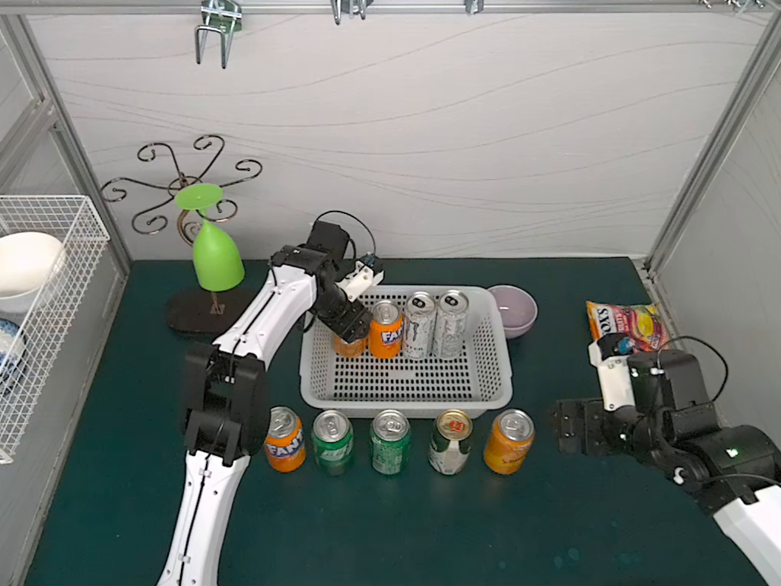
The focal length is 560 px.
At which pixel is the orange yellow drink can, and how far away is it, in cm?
(511, 434), 87.5 cm
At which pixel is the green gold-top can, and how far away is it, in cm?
(449, 451), 86.6 cm
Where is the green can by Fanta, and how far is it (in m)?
(391, 428), 0.863 m
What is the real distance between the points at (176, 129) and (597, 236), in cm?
89.9
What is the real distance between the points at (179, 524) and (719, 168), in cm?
111.8
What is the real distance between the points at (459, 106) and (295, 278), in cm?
47.9
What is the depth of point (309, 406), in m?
0.900
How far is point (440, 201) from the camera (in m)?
1.187
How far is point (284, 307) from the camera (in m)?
0.716
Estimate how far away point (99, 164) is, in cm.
106.8
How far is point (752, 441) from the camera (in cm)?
51.6
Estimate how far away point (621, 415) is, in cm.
65.4
